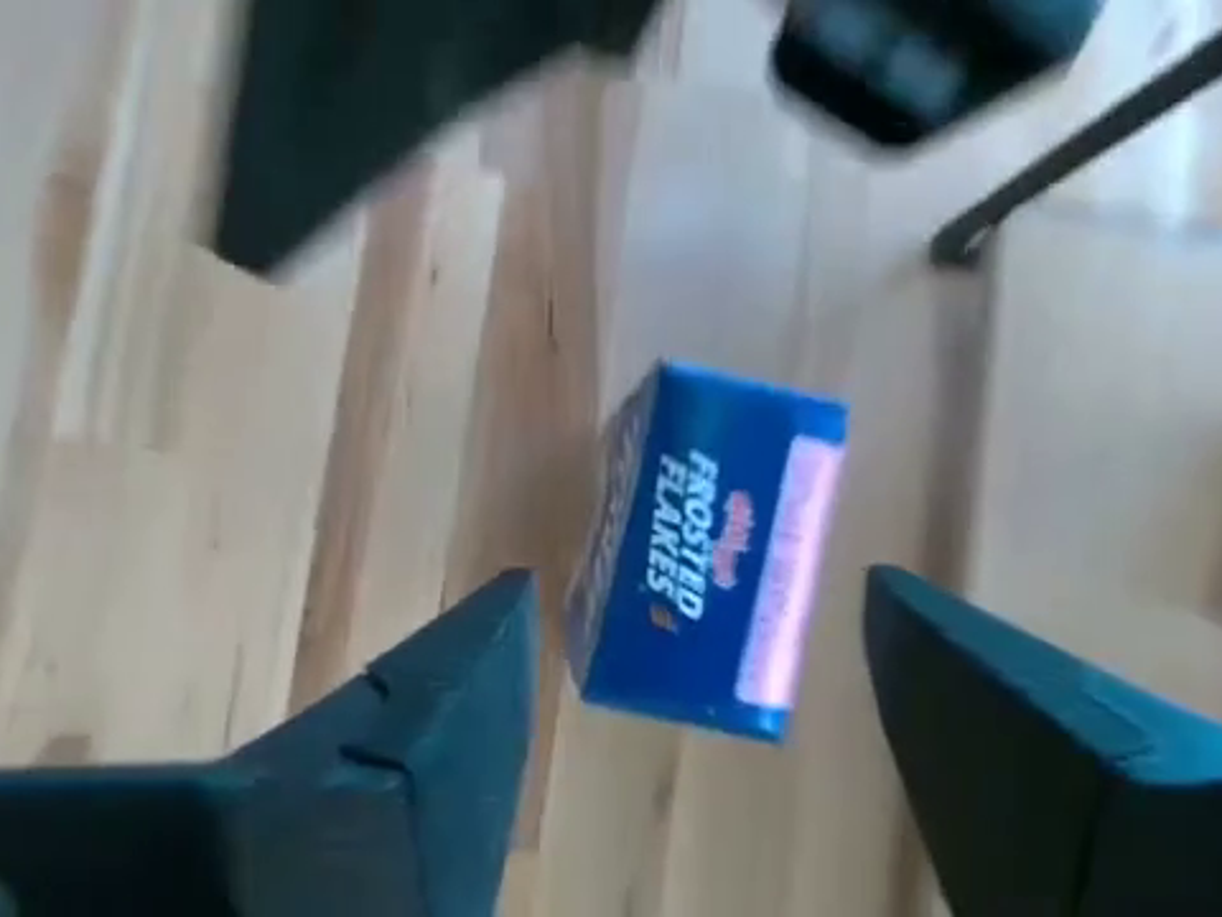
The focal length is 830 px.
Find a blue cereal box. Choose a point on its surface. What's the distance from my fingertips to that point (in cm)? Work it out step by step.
Where the fingertips would meet: pixel (716, 601), depth ≈ 10.9 cm
Blue cereal box: pixel (711, 554), depth ≈ 16.3 cm
Forward = object depth - fingertip depth = 16.3 - 10.9 = 5.4 cm
Right of the fingertips ≈ 0.4 cm
Down from the fingertips ≈ 0.0 cm
Total distance = sqrt(forward^2 + right^2 + down^2) = sqrt(5.4^2 + 0.4^2 + 0.0^2) = 5.4 cm
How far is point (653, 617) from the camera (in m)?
0.16
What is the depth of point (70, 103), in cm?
26.7
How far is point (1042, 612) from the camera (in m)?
0.25
